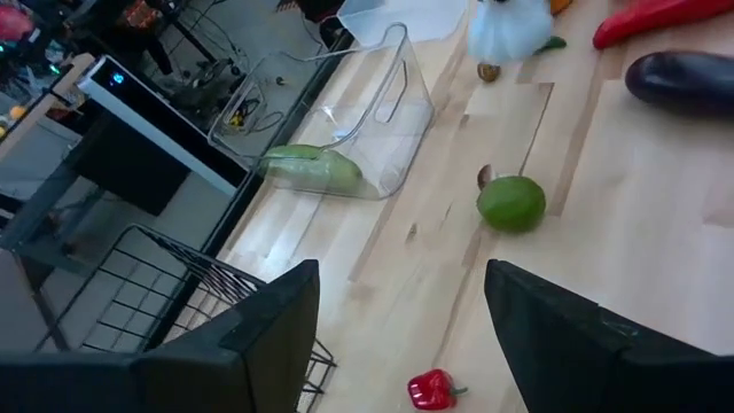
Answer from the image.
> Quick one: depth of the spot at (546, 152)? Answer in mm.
344 mm
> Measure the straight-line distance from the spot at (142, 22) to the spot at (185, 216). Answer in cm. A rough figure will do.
178 cm
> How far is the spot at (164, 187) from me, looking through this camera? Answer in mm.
2562 mm
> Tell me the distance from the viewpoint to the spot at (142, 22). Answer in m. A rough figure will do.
2.95 m
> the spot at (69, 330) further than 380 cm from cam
No
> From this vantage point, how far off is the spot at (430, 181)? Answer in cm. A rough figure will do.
39 cm
